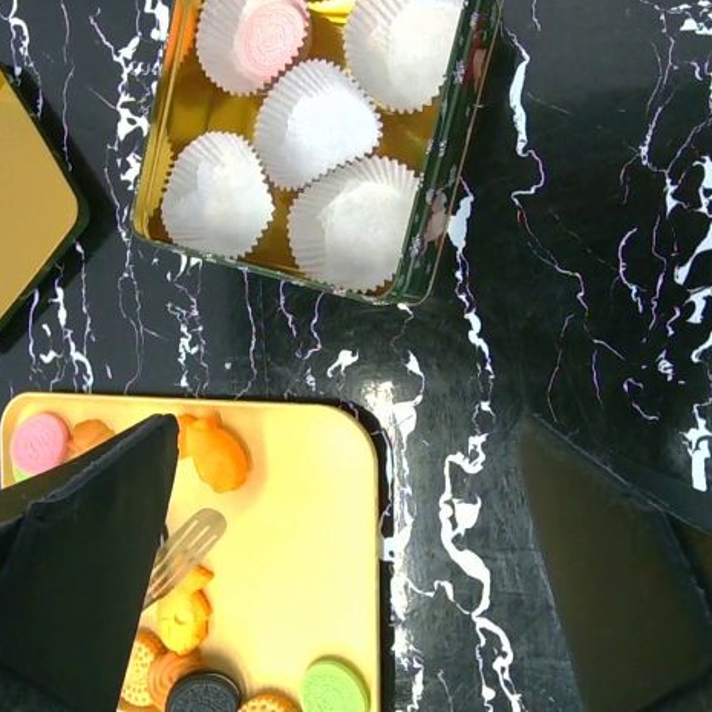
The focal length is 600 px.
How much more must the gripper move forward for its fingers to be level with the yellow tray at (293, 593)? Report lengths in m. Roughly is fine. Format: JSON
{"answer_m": 0.04}
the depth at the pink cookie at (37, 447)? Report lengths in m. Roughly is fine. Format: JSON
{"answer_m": 0.43}
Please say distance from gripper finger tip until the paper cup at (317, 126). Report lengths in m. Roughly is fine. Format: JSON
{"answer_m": 0.22}
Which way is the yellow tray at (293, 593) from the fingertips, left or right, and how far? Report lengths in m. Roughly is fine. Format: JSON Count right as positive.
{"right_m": -0.03}
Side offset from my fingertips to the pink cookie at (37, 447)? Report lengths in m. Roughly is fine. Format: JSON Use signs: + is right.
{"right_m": -0.23}
